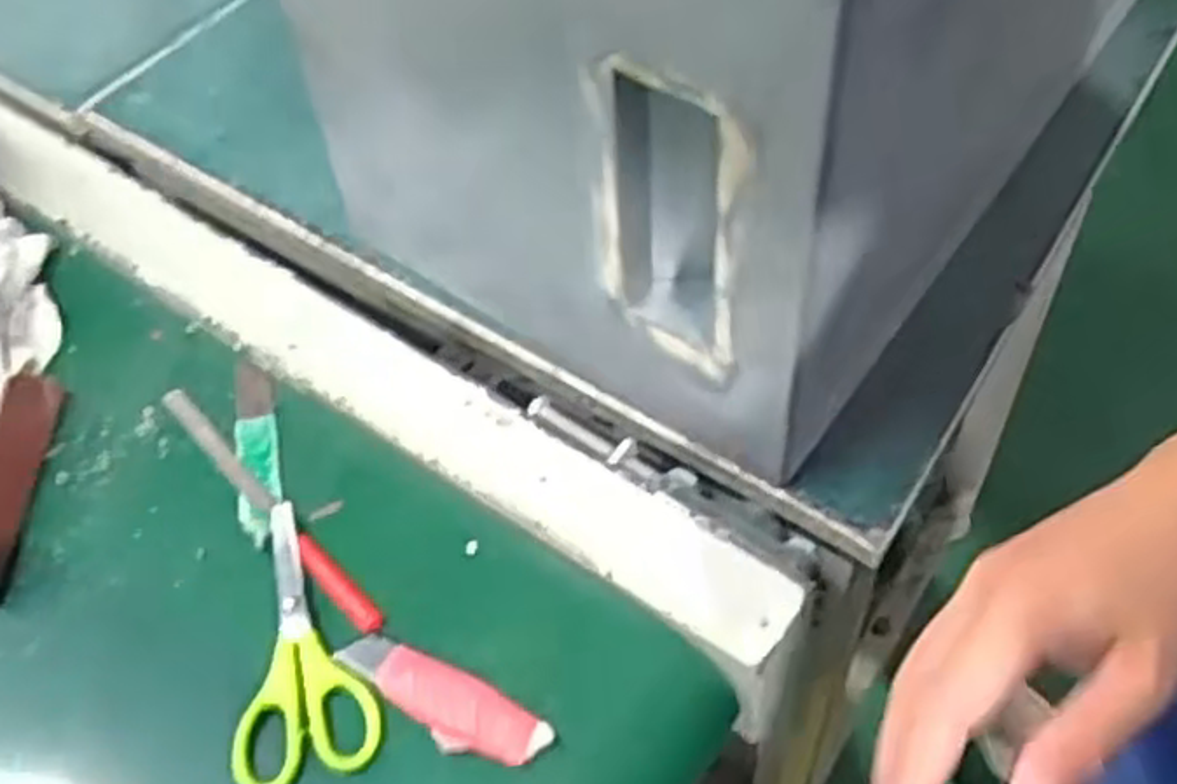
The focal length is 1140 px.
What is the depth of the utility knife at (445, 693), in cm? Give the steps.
Edge pixels: (352, 642), (530, 762)
Actual size across the view: about 9.3 cm
Size in pixels = sqrt((530 - 352)^2 + (762 - 642)^2) = 215 px
Distance from the camera = focal length * actual size / size in pixels = 1140 * 9.3 / 215 = 49.3 cm
